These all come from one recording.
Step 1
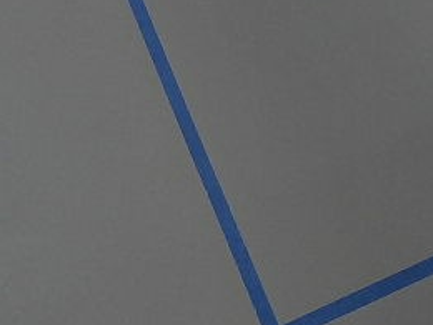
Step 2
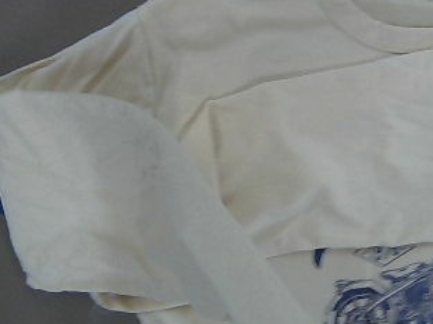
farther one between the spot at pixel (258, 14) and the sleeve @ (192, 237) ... The spot at pixel (258, 14).
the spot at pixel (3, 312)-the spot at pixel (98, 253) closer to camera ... The spot at pixel (98, 253).
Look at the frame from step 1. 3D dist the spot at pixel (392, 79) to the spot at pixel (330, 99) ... 4.3 cm.
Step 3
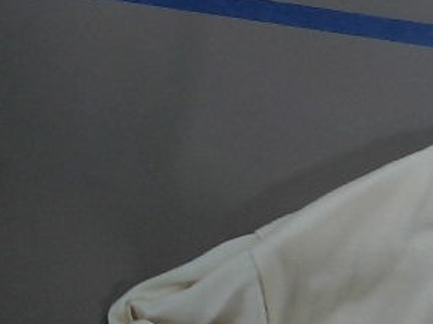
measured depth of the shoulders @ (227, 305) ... 26.9 cm.
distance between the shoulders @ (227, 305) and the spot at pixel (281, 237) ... 3.3 cm.
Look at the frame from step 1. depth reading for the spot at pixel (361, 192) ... 49.3 cm.
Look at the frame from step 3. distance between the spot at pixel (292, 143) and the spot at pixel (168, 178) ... 5.3 cm.
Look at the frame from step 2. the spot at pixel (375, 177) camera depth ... 41.7 cm.
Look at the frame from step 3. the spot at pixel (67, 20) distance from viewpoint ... 29.4 cm.
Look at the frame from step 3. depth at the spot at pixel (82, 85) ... 29.1 cm.
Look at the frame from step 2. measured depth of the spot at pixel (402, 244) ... 41.9 cm.
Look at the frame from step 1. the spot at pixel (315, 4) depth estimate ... 53.3 cm.
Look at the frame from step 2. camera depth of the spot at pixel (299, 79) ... 42.3 cm.
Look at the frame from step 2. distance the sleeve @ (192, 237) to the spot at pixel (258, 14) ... 24.3 cm.
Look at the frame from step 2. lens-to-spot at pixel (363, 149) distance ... 41.7 cm.
